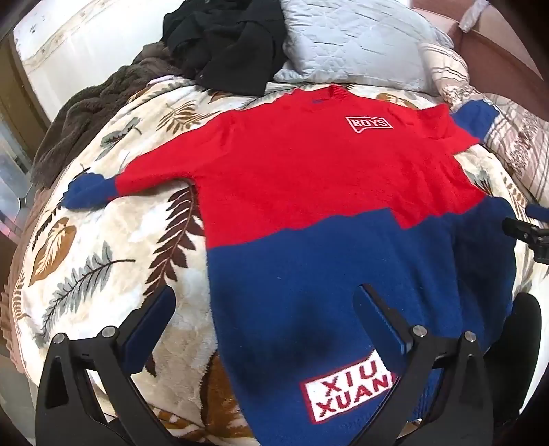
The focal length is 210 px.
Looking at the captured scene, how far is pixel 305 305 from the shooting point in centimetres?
15.5

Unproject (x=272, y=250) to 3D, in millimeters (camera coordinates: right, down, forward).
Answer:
(7, 24, 186)

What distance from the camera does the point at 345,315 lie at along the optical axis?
14.7cm

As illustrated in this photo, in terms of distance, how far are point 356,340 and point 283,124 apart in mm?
302

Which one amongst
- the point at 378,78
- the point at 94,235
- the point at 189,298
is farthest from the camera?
the point at 378,78

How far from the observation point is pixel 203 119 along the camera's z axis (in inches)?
14.67

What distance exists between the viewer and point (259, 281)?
0.170 meters

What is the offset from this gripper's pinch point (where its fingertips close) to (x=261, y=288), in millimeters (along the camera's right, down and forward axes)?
(-2, 17, 36)

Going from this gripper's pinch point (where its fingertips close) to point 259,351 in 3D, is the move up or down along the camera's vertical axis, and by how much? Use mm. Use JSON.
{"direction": "down", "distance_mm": 62}

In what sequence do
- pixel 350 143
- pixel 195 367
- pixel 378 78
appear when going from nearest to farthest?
pixel 195 367 < pixel 350 143 < pixel 378 78

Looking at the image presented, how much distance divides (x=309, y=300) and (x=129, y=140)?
0.452m

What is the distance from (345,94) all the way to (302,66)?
141 millimetres

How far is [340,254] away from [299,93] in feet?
1.068

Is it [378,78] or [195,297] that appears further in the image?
[378,78]

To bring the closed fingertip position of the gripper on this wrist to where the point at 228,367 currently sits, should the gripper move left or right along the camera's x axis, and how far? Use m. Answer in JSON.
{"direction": "left", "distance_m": 0.028}

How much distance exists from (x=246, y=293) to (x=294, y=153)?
0.606 feet

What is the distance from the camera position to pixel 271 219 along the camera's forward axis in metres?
0.206

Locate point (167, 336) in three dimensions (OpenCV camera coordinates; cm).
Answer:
(-8.6, 10.0, 15.6)

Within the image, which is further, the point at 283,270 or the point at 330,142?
the point at 330,142

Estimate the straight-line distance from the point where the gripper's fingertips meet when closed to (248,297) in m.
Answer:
0.043

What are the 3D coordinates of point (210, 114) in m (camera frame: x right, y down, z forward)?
(-0.111, -0.225, 0.381)

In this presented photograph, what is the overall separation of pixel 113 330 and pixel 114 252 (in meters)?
0.185

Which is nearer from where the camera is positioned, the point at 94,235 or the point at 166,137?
the point at 94,235

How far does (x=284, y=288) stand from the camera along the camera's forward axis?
0.165 meters

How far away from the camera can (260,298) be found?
0.162 m

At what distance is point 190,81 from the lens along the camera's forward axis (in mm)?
468

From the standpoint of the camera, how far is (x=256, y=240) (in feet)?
0.635
